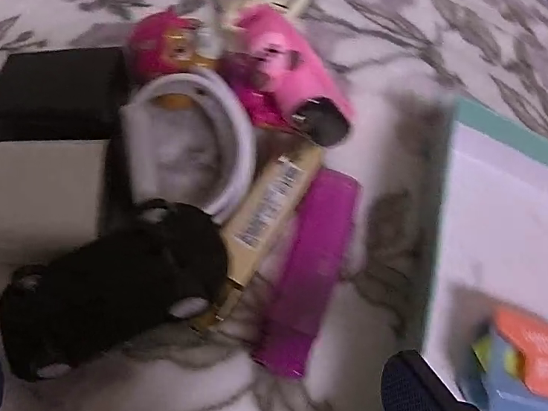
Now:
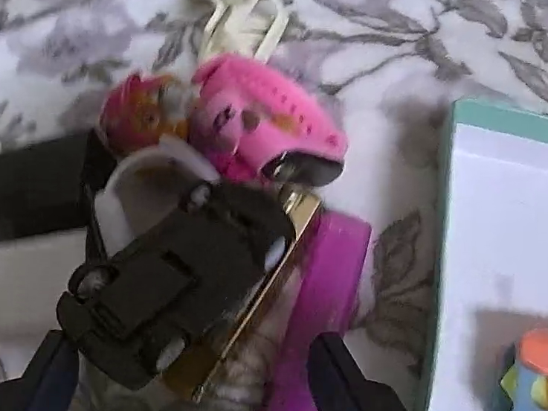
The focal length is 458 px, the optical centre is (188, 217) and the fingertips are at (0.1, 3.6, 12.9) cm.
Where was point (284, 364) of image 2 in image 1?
[280, 304]
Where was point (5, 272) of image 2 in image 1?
[8, 168]
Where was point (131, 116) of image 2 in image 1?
[162, 44]
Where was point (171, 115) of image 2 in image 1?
[203, 52]
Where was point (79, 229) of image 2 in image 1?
[96, 141]
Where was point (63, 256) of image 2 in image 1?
[73, 163]
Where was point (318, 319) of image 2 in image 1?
[312, 266]
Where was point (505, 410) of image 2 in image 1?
[476, 375]
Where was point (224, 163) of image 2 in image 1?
[252, 102]
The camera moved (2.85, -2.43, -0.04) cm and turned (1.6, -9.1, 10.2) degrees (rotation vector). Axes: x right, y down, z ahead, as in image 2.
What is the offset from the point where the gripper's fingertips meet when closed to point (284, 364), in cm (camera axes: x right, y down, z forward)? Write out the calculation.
Same point in image 1: (280, 304)
Lens distortion: small
With the camera's turn undone = (280, 304) rotated by (-1.6, 9.1, -10.2) degrees = (375, 297)
Disparity in x = 375 − 284 = 91 px
Pixels from centre = 375 − 188 = 187 px
Depth = (focal length × move right − pixels from centre × move ahead) / disparity = (458 × 2.85 − 187 × (-0.04)) / 91 = (1305.3 − (-7.48)) / 91 = 1312.78 / 91 = 14.4 cm
Right of the camera ≈ 3.2 cm
Down from the camera ≈ 4.9 cm
Offset = (right, down, depth) − fingertips = (3.2, 4.9, 14.4) − (0.1, 3.6, 12.9) = (3.1, 1.3, 1.5) cm
Is that point where the fingertips would close? maybe
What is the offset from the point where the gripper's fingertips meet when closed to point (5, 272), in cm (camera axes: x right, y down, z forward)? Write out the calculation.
Same point in image 1: (8, 168)
Lens distortion: large, but it mostly cancels out here
With the camera's turn undone = (8, 168) rotated by (-1.6, 9.1, -10.2) degrees = (83, 208)
Disparity in x = 83 − 5 = 78 px
Pixels from centre = 83 − 188 = -105 px
Depth = (focal length × move right − pixels from centre × move ahead) / disparity = (458 × 2.85 − (-105) × (-0.04)) / 78 = (1305.3 − 4.2) / 78 = 1301.1 / 78 = 16.7 cm
Right of the camera ≈ -7.1 cm
Down from the camera ≈ 2.2 cm
Offset = (right, down, depth) − fingertips = (-7.1, 2.2, 16.7) − (0.1, 3.6, 12.9) = (-7.2, -1.4, 3.8) cm
Is that point where the fingertips would close? no
